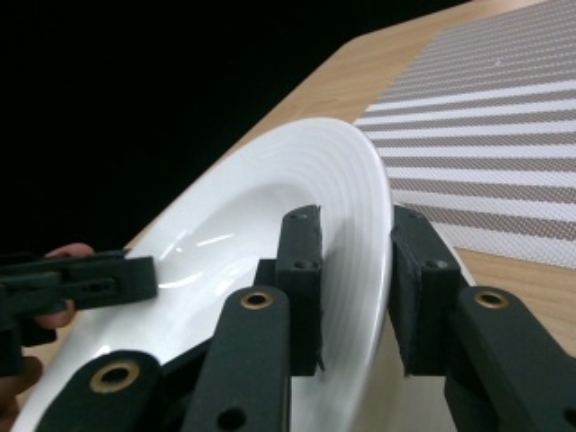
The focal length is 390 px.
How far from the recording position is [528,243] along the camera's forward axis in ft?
0.556

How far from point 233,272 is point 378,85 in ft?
0.938

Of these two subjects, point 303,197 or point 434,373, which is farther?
point 303,197

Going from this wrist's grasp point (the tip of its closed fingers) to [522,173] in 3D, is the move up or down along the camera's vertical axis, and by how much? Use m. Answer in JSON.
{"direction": "up", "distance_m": 0.029}

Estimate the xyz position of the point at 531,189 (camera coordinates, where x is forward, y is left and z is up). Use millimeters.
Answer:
(190, -125, 13)

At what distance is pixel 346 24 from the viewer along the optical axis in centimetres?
139.6

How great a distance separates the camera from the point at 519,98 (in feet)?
0.831

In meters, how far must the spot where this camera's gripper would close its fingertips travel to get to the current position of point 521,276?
0.098

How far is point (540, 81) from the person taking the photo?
0.830 ft

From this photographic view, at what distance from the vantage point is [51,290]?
0.643 feet

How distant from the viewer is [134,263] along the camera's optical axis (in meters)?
0.212

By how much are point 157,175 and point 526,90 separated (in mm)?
978

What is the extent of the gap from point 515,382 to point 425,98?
317 millimetres

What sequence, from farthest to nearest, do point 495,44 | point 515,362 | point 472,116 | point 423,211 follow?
point 495,44, point 472,116, point 423,211, point 515,362

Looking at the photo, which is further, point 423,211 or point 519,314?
point 423,211

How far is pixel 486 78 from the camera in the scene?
0.969ft

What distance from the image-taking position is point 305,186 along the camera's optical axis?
167mm

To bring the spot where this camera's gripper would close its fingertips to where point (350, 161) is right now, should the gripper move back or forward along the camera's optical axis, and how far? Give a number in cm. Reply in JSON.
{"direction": "forward", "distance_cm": 2.1}

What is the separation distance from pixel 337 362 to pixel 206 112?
1137 millimetres

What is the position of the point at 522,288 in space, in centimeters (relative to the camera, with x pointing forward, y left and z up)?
(15.6, -9.8, -3.1)

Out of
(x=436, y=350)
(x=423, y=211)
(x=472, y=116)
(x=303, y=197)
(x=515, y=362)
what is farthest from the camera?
(x=472, y=116)

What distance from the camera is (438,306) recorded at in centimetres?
7.3

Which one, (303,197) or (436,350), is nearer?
(436,350)

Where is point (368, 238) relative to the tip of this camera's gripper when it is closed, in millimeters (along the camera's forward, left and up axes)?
(-17, -2, 1)

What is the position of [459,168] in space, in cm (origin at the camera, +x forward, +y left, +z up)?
(23.4, -10.7, 3.0)

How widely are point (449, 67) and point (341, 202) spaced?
290 mm

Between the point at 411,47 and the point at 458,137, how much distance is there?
22.9 cm
